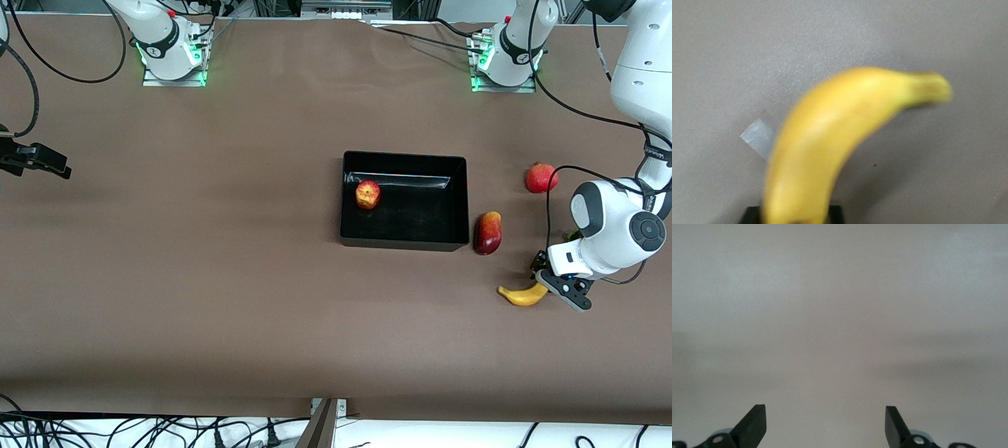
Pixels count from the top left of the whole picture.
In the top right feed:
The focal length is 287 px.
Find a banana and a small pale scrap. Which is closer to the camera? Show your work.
Banana: pixel (817, 171), depth ≈ 14.2 cm
Small pale scrap: pixel (758, 135), depth ≈ 16.9 cm
Depths: 14.2 < 16.9
Closer to the camera: banana
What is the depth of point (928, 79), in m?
0.17
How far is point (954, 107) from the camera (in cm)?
17.5
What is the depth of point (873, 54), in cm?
17.3
